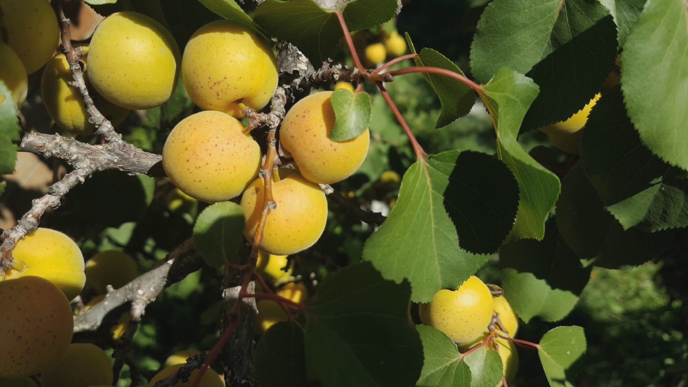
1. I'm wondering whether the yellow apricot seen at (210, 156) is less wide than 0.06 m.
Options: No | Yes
Yes
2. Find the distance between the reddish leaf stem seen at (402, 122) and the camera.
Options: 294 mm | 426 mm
294 mm
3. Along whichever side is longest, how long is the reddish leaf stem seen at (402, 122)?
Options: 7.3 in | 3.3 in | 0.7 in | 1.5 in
1.5 in
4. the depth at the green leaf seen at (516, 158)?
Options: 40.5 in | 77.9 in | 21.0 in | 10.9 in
10.9 in
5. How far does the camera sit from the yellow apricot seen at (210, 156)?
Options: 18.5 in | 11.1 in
11.1 in
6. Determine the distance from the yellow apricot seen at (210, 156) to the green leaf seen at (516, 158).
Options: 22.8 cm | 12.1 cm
12.1 cm
